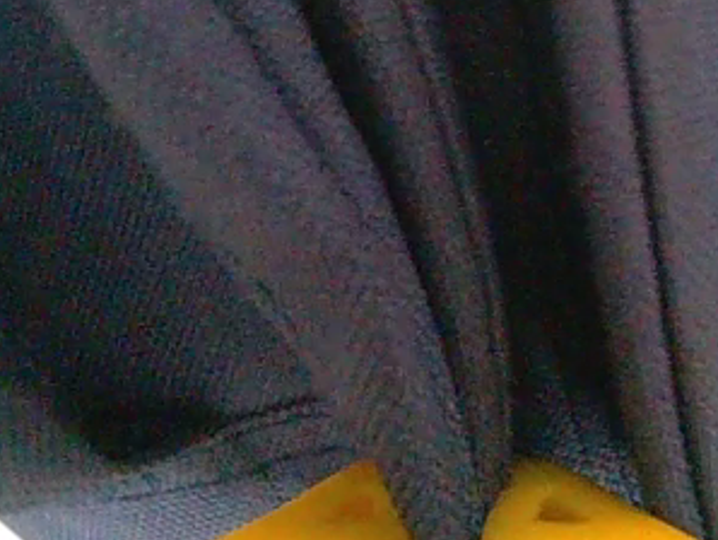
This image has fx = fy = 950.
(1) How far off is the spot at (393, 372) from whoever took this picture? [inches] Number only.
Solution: 3.2
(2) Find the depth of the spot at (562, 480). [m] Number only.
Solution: 0.088
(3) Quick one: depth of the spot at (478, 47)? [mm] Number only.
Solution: 86
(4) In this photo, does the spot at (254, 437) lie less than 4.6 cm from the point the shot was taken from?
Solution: No.
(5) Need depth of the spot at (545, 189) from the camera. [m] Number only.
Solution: 0.090
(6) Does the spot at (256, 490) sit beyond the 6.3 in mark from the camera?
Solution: No.
